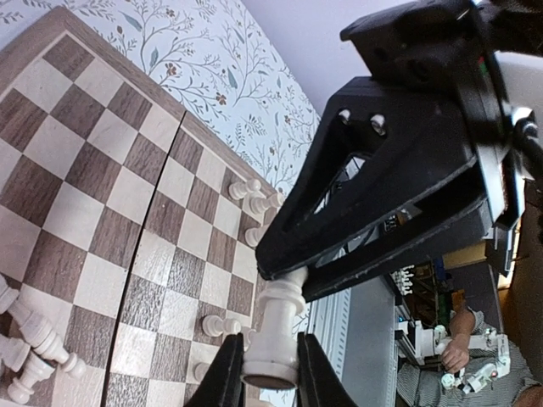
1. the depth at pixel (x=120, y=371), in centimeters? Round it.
13 cm
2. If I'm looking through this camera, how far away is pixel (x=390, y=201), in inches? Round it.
3 in
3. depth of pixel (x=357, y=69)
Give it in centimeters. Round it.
55 cm
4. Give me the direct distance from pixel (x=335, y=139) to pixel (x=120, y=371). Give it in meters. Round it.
0.17 m
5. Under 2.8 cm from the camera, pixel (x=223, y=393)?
Nope
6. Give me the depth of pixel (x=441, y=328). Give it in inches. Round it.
35 in
